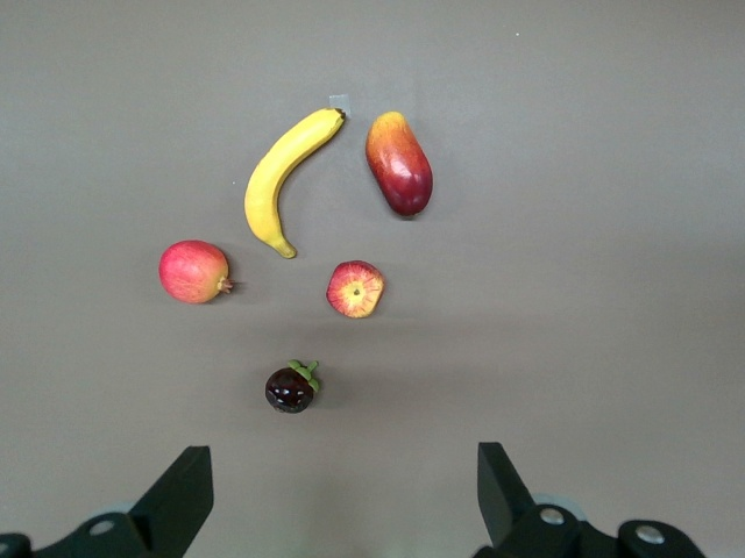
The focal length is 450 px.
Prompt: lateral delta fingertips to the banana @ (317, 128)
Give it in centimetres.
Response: From here, 5.9 centimetres left.

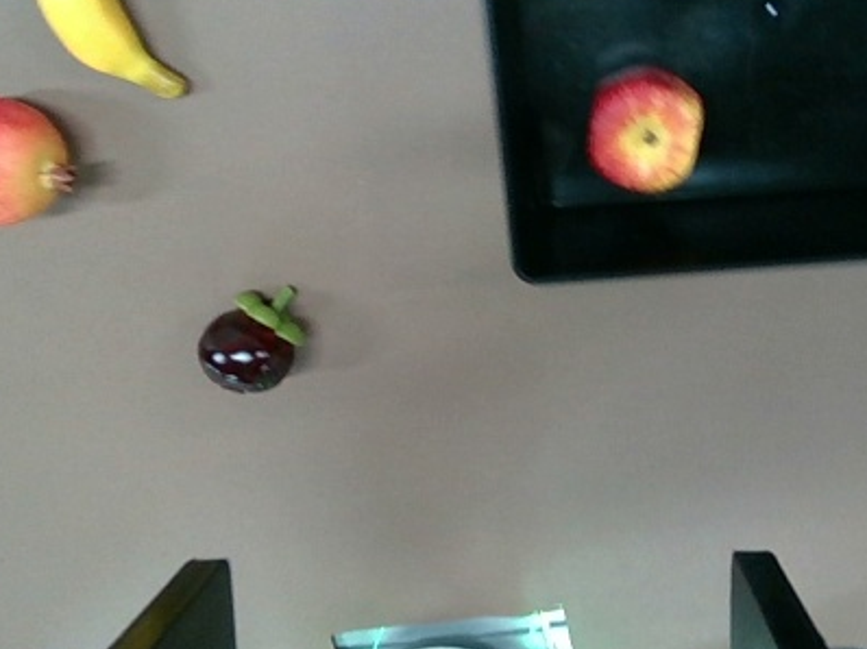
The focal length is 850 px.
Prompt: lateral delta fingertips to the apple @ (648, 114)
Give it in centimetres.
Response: From here, 6.8 centimetres right.

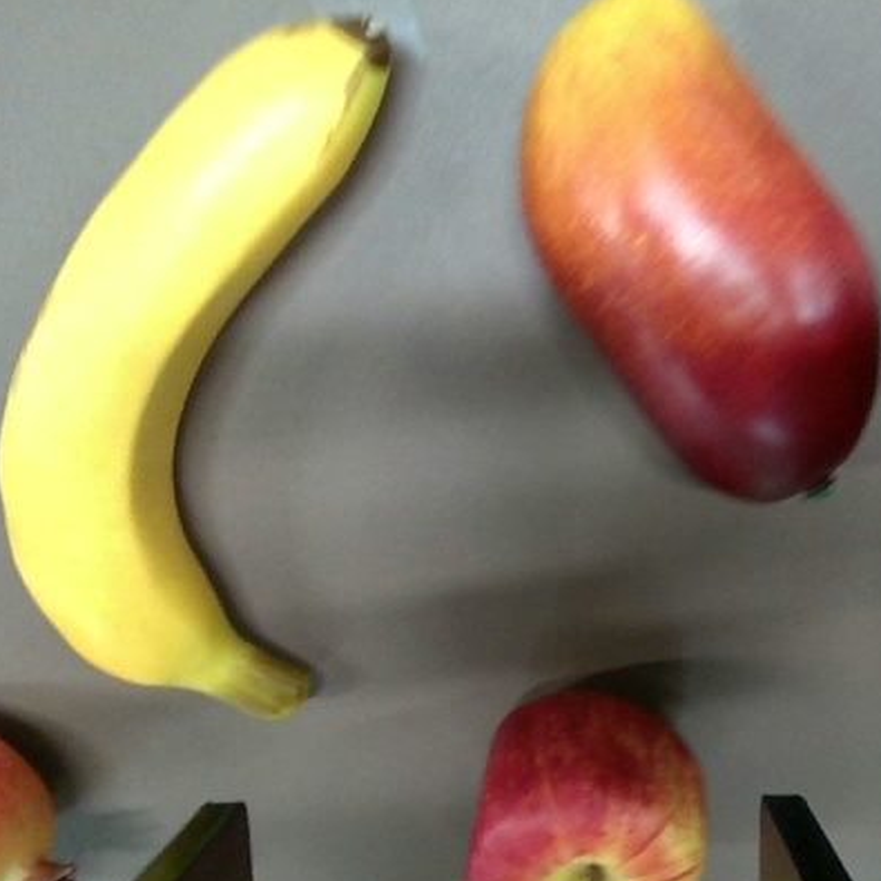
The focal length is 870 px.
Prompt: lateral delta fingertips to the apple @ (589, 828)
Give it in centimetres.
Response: From here, 1.7 centimetres right.

